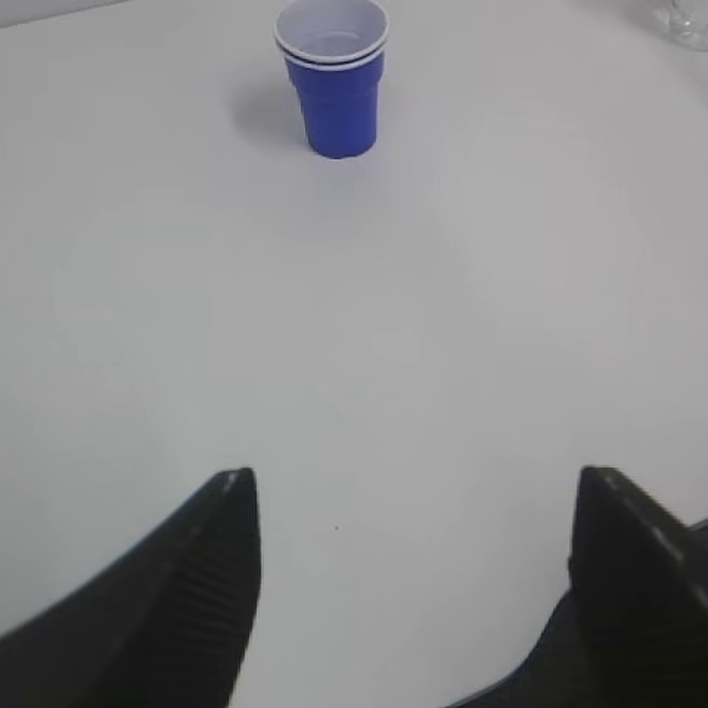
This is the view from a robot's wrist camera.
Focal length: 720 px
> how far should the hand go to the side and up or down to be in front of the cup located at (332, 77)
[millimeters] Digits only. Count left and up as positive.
(46, 57)
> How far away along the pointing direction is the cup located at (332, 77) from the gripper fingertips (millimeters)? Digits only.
367
